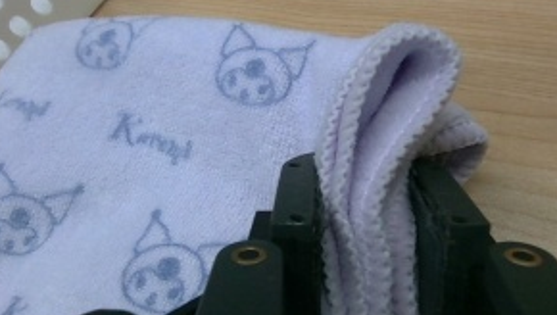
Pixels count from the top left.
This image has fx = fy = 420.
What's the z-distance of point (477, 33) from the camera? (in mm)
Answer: It's roughly 136 mm from the lens.
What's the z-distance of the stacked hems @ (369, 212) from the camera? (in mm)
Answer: It's roughly 81 mm from the lens.
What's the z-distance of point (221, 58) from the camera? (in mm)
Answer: It's roughly 119 mm from the lens.
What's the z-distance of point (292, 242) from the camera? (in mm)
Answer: It's roughly 71 mm from the lens.
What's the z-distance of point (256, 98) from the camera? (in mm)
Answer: It's roughly 98 mm from the lens.
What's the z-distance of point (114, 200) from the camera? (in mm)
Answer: It's roughly 100 mm from the lens.
